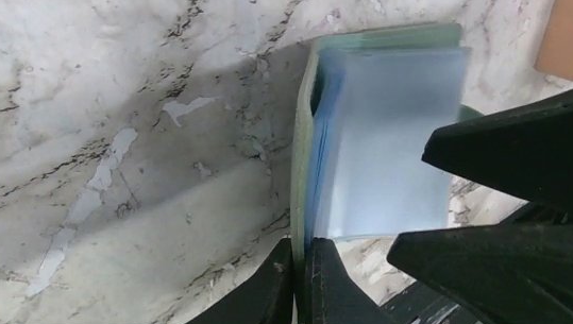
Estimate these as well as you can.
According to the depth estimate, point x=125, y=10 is 135 millimetres from the camera.
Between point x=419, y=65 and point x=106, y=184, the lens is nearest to point x=106, y=184.
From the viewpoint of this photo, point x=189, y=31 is 148 millimetres away.
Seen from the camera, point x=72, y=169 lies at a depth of 144 millimetres.
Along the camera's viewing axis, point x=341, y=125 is 201 millimetres out.
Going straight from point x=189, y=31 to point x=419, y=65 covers 99 millimetres.
